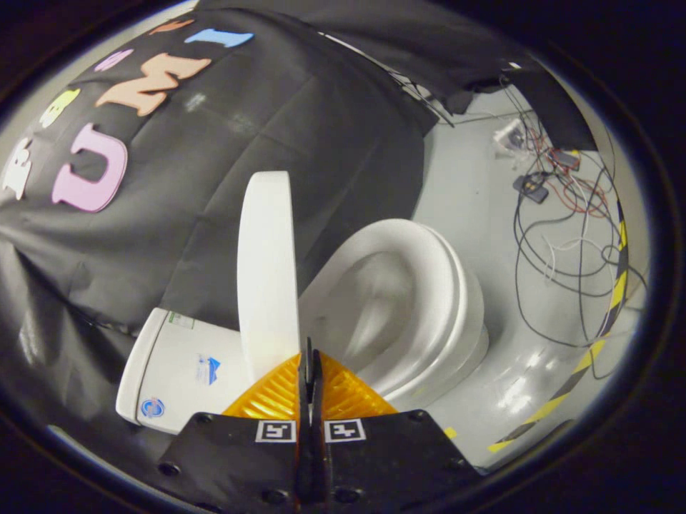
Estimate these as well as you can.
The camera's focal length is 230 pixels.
[INFO] pixel x=370, y=145 z-depth (meters): 0.719
[INFO] the tank at x=176, y=372 range from camera (meters): 0.281
[INFO] distance from pixel x=384, y=198 to the tank at x=176, y=372 (meters): 0.814
[INFO] depth at pixel x=461, y=330 (meters): 0.206
